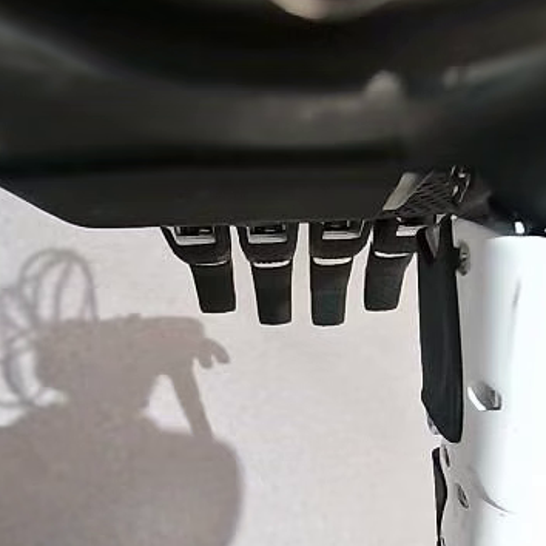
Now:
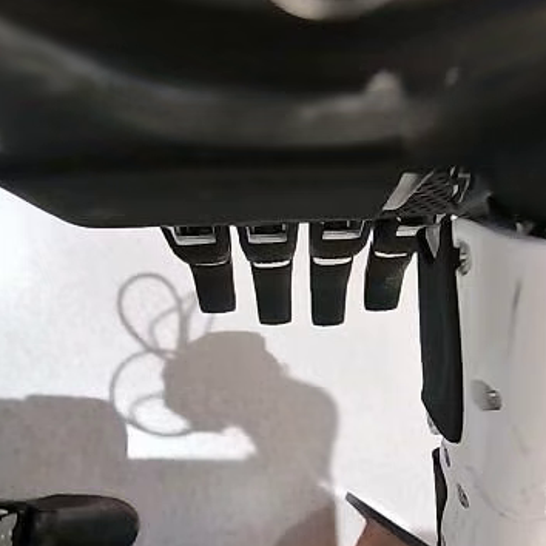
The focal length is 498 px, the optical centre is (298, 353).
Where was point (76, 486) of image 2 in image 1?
out of view
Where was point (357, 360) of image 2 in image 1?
[306, 463]
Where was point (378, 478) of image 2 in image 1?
out of view
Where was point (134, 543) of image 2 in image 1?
out of view
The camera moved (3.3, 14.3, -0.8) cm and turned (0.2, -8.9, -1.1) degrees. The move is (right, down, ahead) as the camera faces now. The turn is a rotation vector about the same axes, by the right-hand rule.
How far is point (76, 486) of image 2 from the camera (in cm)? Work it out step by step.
In image 1: out of view, so can't triangulate
Depth ≈ 55.3 cm
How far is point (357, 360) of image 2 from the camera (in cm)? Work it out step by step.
In image 1: (306, 463)
Lens distortion: small
With the camera's turn undone = (306, 463) rotated by (-0.2, 8.9, 1.1) degrees = (382, 467)
Disparity in y = 467 - 360 = 107 px
Pixels from centre = 467 - 353 = 114 px
Depth = (focal length × move down - pixels from centre × move ahead) / disparity = (498 × 14.3 - 114 × (-0.8)) / 107 = (7121.4 - (-91.2)) / 107 = 7212.6 / 107 = 67.4 cm
